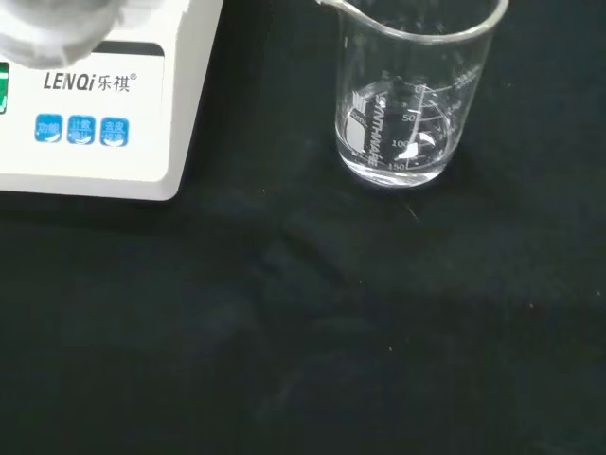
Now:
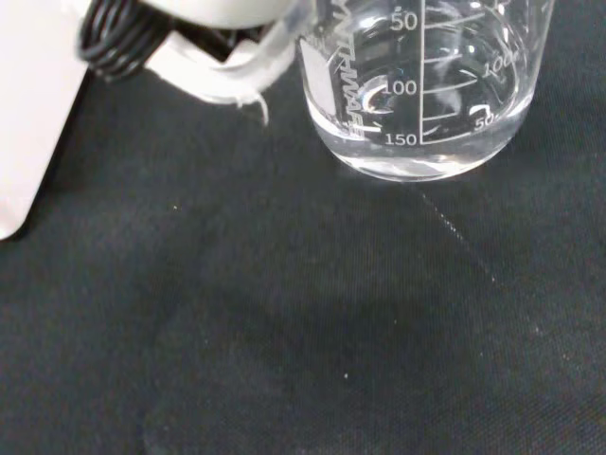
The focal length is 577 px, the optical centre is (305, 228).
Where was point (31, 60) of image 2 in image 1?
[183, 101]
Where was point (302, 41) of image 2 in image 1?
[351, 115]
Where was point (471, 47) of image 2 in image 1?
[432, 128]
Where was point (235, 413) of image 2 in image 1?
[307, 296]
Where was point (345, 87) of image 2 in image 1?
[369, 139]
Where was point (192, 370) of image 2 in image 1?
[283, 276]
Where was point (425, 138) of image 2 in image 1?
[405, 166]
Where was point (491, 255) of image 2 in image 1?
[433, 227]
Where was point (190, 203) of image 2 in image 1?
[271, 190]
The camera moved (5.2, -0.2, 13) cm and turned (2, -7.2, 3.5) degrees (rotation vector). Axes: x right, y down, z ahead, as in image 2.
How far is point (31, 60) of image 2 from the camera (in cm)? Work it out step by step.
In image 1: (183, 101)
Lens distortion: small
Without the rotation = (183, 101) rotated by (-2, 7.2, -3.5) degrees = (251, 129)
Disparity in x = 251 - 31 = 220 px
Pixels from centre = 251 - 305 = -54 px
Depth = (focal length * move right - pixels from centre * move ahead) / disparity = (577 * 5.2 - (-54) * 13) / 220 = (3000.4 - (-702)) / 220 = 3702.4 / 220 = 16.8 cm
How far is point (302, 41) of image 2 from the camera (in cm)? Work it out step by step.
In image 1: (351, 115)
Lens distortion: small
Without the rotation = (351, 115) rotated by (-2, 7.2, -3.5) degrees = (418, 129)
Disparity in x = 418 - 302 = 116 px
Pixels from centre = 418 - 305 = 113 px
Depth = (focal length * move right - pixels from centre * move ahead) / disparity = (577 * 5.2 - 113 * 13) / 116 = (3000.4 - 1469) / 116 = 1531.4 / 116 = 13.2 cm
